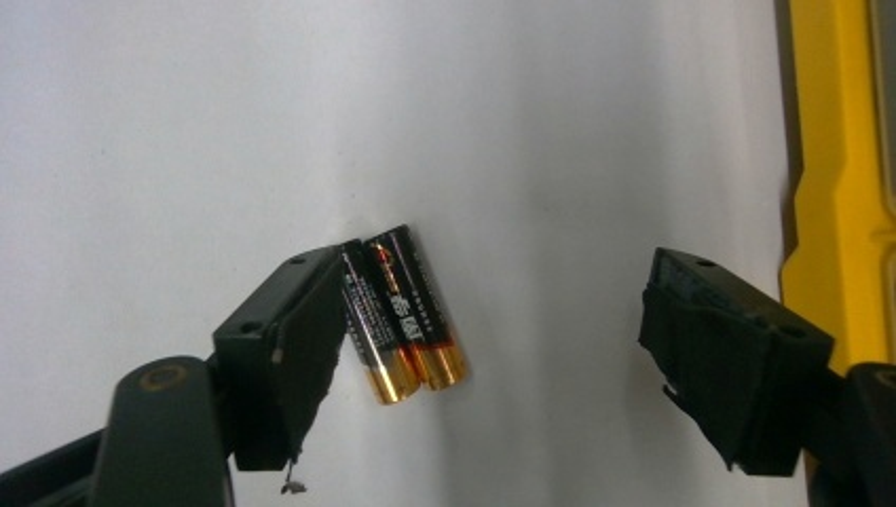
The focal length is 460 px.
Physically, the black-and-copper battery near (x=415, y=309) is about 5 centimeters in length.
The black-and-copper battery near (x=415, y=309) appears at a camera distance of 13 centimeters.
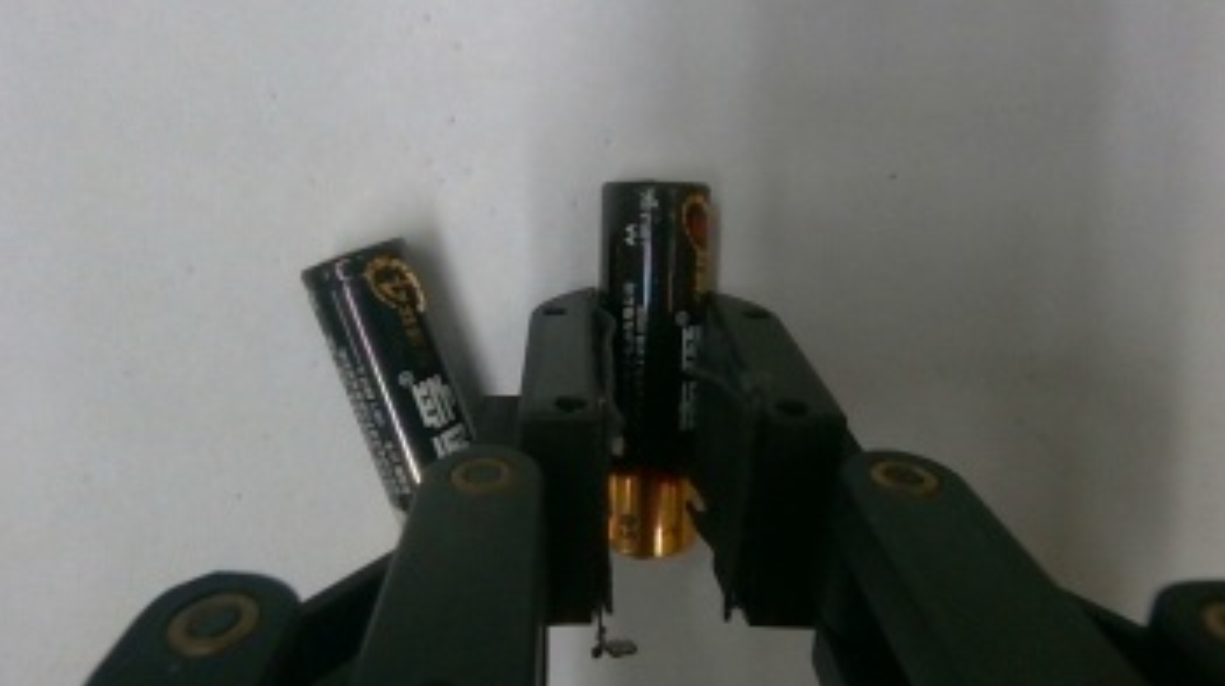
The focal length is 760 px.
Physically, the black battery near (x=652, y=211) is about 3 centimeters in length.
The black-and-copper battery near (x=365, y=288) appears at a camera distance of 10 centimeters.
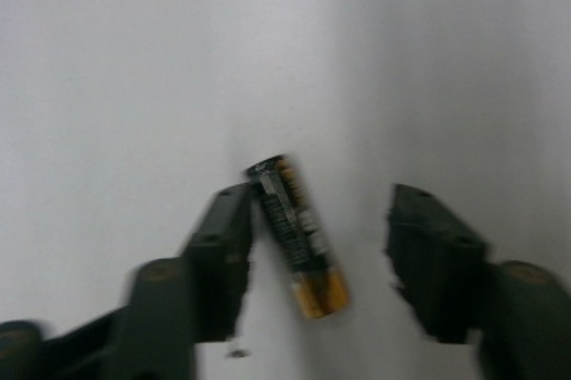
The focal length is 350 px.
The black-and-copper battery near (x=321, y=293) appears at a camera distance of 10 centimeters.
